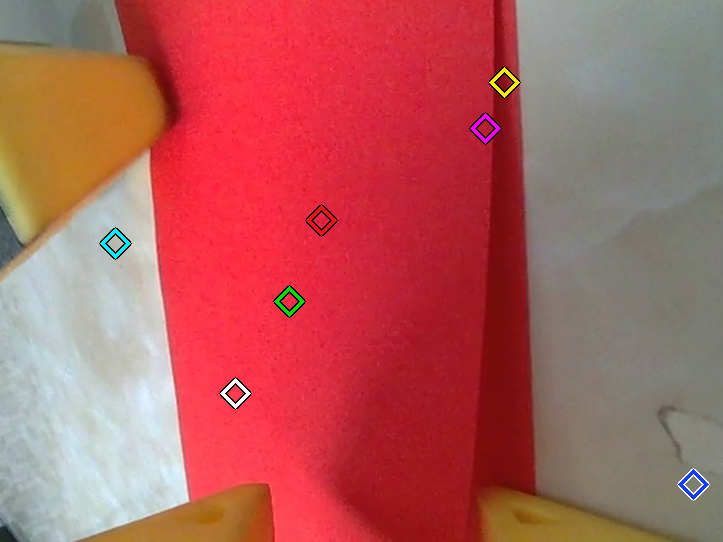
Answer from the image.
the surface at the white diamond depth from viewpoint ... 140 mm.
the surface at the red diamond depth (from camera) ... 104 mm.
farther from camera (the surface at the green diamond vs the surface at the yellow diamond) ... The surface at the green diamond.
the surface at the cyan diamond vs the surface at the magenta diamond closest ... The surface at the magenta diamond.
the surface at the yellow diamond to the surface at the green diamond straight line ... 59 mm.
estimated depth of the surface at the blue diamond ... 69 mm.
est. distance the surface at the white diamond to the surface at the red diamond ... 56 mm.
